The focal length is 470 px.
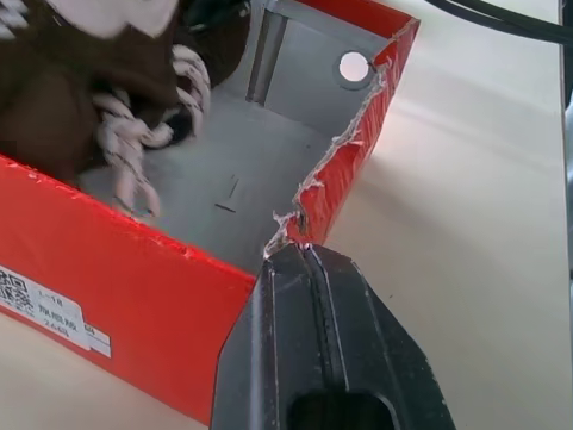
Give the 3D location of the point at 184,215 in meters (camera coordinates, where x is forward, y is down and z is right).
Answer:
(0.219, 0.000, -0.048)

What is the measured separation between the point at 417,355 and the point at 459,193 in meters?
0.23

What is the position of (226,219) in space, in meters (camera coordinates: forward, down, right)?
(0.223, 0.002, -0.028)

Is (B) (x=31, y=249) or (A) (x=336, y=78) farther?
(A) (x=336, y=78)

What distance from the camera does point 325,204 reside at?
5.48 inches

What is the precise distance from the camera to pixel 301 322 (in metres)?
0.07

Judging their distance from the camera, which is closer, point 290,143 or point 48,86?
point 48,86

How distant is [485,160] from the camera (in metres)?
0.31

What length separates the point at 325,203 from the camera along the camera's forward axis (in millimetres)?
139

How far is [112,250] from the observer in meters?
0.12

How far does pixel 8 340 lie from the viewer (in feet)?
0.52

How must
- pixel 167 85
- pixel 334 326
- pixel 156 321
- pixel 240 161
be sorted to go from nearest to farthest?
pixel 334 326
pixel 156 321
pixel 167 85
pixel 240 161

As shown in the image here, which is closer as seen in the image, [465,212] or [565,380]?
[565,380]

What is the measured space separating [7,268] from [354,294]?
124mm

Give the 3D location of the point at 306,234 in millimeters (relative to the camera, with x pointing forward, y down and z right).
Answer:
(126, 5, 5)

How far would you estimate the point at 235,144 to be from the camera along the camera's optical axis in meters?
0.26

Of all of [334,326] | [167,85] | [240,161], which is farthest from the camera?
[240,161]

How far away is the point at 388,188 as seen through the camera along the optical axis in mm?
263

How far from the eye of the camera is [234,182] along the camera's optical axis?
0.791 ft

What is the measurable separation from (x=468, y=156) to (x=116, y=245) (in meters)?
0.25

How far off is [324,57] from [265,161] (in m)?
0.07

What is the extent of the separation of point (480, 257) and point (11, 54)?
0.22 meters
